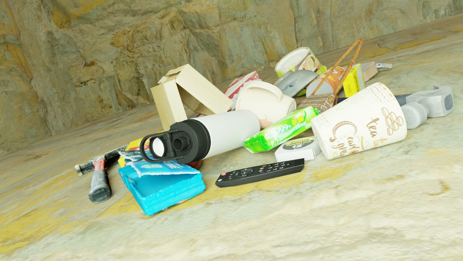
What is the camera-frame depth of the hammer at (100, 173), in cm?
71.2
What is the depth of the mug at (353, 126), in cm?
45.7
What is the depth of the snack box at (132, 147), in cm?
76.8
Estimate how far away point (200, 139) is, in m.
0.527
